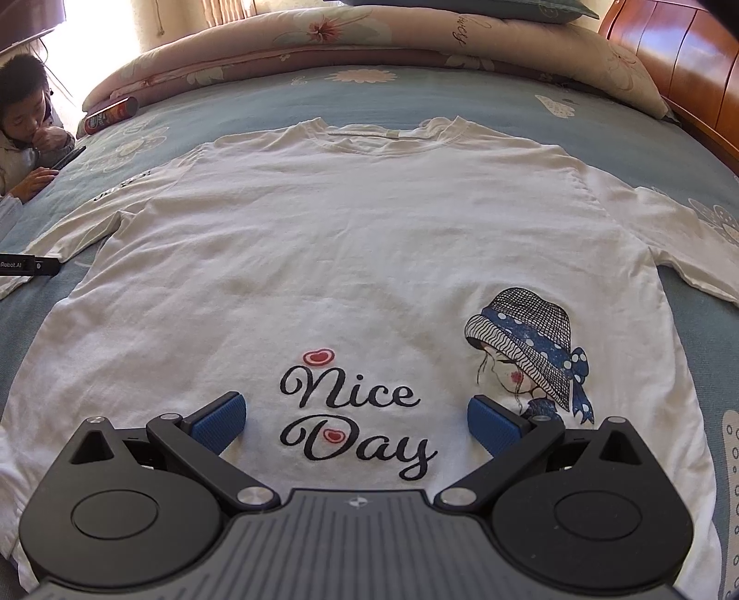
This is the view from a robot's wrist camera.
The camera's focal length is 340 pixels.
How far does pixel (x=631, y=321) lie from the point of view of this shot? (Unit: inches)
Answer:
6.5 in
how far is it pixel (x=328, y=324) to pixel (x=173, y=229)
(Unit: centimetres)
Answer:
17.9 cm
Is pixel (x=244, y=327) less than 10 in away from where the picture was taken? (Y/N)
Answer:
Y
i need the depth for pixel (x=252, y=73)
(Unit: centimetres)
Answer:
74.3 cm
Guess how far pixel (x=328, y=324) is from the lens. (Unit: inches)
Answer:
7.2 in
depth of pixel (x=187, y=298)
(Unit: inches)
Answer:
8.1 in
